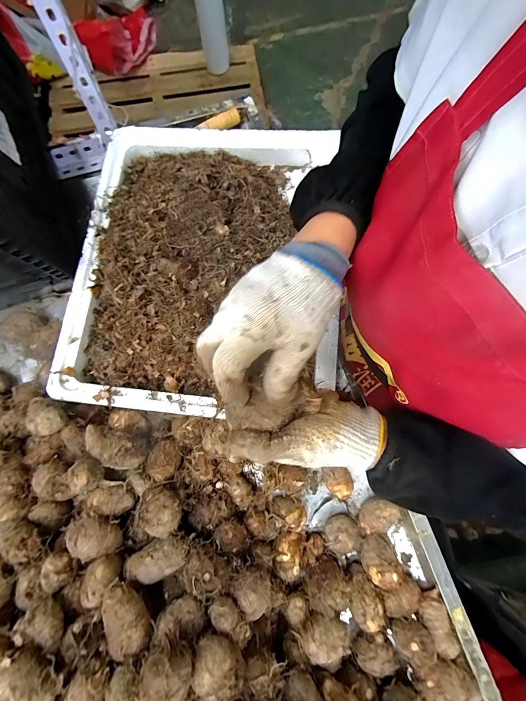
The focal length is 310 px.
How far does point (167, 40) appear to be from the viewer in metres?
1.406

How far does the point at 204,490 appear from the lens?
40.4 centimetres

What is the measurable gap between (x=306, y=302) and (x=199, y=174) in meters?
0.336

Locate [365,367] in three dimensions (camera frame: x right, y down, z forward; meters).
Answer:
(0.125, 0.021, 0.383)

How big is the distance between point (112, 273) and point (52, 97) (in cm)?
140.2

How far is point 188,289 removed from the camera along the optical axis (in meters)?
0.431

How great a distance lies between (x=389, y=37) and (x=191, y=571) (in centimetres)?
214.4

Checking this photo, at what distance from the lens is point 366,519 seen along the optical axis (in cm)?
40.8

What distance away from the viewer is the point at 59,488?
15.01 inches

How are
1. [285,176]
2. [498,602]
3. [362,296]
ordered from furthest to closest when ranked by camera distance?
1. [498,602]
2. [285,176]
3. [362,296]

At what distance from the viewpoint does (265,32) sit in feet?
4.725

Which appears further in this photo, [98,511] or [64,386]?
[64,386]

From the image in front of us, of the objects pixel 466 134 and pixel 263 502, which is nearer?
pixel 466 134

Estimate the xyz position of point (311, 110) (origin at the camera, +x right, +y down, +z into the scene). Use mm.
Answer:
(223, -1112, 1455)

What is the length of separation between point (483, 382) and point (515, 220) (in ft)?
0.321

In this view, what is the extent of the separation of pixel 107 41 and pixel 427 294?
1664 mm

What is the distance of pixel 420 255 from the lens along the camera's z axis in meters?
0.205

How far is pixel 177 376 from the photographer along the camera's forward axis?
0.434 meters

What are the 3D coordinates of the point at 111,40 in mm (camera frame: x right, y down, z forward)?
(-580, -1189, 1206)

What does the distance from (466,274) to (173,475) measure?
37.1 cm

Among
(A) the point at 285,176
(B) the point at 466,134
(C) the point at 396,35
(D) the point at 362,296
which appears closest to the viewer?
(B) the point at 466,134

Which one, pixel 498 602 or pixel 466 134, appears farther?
pixel 498 602

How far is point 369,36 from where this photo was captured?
1.463m
